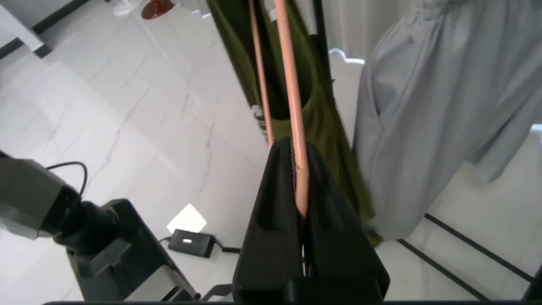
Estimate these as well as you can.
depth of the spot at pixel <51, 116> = 214 cm
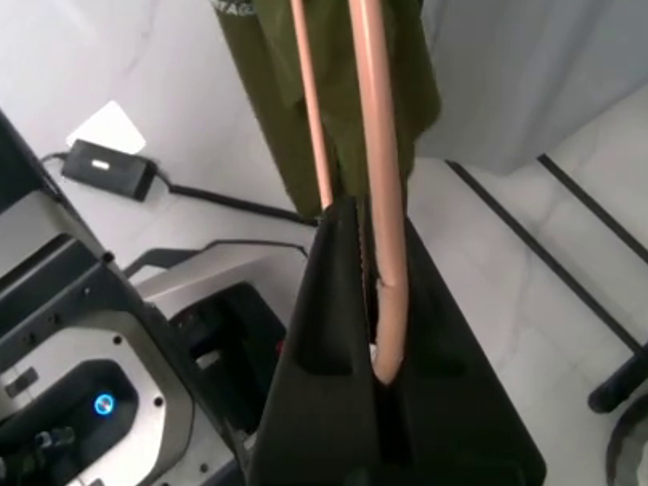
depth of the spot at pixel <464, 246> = 106 cm
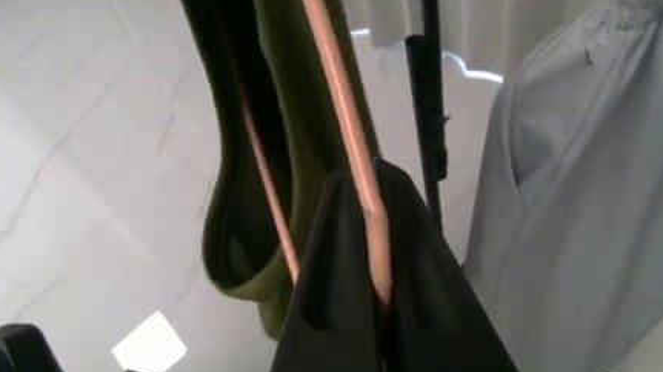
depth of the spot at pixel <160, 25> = 221 cm
